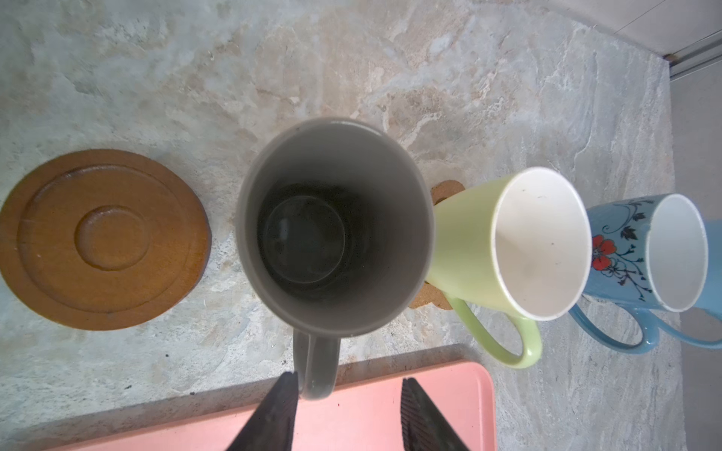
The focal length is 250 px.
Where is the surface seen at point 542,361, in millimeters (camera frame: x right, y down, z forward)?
(230, 134, 298)

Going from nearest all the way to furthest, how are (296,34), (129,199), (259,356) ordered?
(129,199), (259,356), (296,34)

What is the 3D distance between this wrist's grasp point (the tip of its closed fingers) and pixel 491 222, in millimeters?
111

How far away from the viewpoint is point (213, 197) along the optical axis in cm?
19.2

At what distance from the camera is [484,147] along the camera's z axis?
28.4 centimetres

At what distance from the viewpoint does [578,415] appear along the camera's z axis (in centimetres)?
31.5

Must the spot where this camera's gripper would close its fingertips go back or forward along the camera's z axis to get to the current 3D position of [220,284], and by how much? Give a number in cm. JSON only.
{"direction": "forward", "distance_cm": 9.8}

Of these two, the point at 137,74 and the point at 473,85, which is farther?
the point at 473,85

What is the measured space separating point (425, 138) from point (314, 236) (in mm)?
153

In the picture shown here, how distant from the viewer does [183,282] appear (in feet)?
0.578

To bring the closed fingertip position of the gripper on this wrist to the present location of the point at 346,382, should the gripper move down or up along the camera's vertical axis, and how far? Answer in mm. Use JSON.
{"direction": "down", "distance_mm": 65}

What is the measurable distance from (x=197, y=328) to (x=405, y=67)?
0.288m

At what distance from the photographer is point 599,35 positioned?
0.364 m

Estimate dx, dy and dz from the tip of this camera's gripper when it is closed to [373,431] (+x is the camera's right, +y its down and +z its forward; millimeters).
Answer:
(23, 108, 130)

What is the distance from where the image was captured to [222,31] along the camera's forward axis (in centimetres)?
20.1

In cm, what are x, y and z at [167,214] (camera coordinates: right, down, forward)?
(-12.6, -1.7, 17.6)

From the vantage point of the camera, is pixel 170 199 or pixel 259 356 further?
pixel 259 356

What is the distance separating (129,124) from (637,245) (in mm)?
390

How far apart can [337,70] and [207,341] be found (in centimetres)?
23.9

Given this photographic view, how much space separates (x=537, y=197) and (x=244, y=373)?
0.804ft

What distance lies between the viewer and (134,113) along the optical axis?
179 mm

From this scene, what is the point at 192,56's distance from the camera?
193mm

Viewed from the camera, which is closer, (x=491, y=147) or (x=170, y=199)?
(x=170, y=199)

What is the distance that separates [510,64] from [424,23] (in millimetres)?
122

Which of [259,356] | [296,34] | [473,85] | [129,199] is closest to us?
[129,199]

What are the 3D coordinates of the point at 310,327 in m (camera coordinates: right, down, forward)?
(-0.014, 0.029, 0.090)

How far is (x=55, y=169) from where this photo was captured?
0.156 metres
